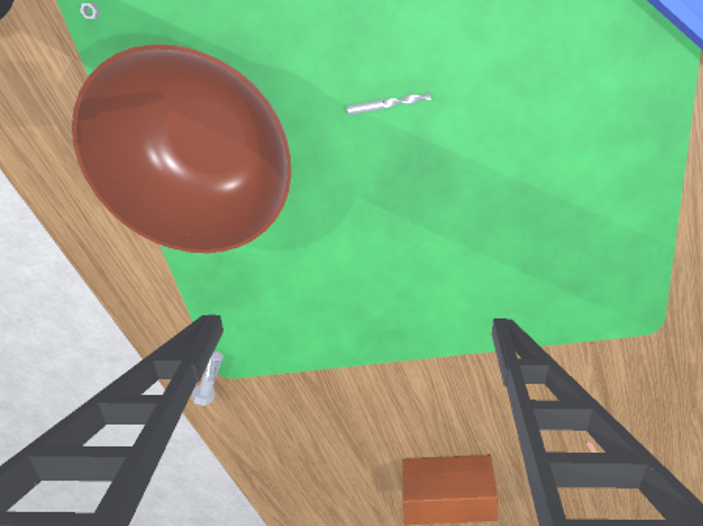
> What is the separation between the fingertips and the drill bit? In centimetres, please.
28.2
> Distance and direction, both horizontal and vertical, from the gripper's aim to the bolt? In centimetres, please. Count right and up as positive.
[-17.5, -27.3]
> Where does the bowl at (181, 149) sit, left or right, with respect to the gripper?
left
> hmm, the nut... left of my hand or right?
left
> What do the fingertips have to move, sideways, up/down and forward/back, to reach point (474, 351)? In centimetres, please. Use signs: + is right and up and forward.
[8.1, -24.6, 28.6]
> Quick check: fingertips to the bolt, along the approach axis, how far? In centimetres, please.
27.3
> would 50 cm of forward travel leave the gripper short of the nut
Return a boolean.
False
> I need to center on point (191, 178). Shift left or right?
left
